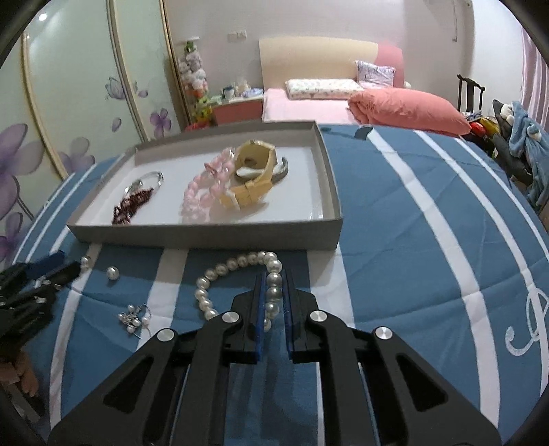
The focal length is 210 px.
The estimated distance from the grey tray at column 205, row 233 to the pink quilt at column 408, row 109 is 45.4in.
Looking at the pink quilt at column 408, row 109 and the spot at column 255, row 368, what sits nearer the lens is the spot at column 255, row 368.
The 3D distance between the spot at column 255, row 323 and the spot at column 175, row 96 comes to 90.9in.
